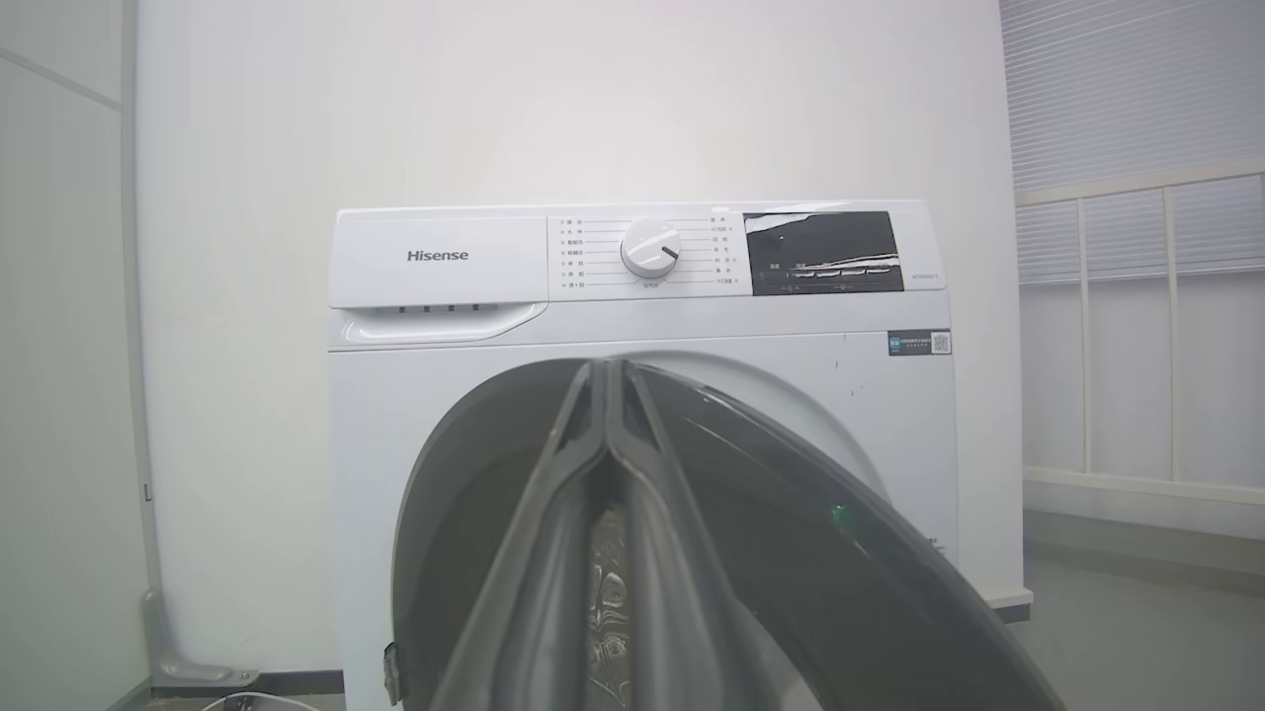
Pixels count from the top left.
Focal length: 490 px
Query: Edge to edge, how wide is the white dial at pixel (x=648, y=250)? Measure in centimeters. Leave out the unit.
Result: 5.4
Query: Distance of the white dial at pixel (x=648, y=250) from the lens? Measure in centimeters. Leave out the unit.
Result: 44.3
